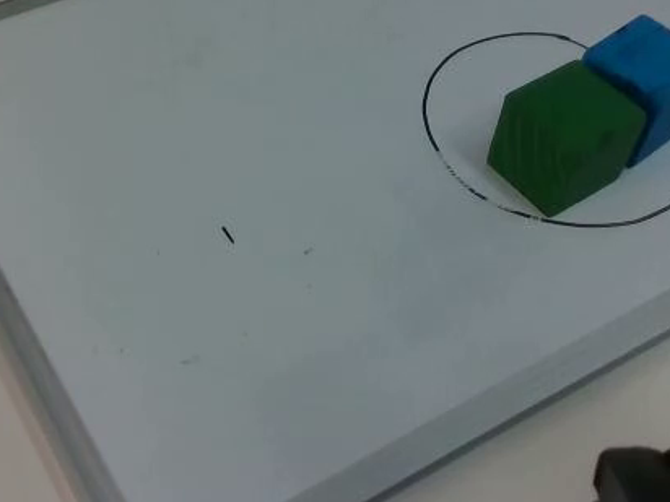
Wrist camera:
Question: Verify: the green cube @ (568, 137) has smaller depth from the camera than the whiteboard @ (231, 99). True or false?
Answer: True

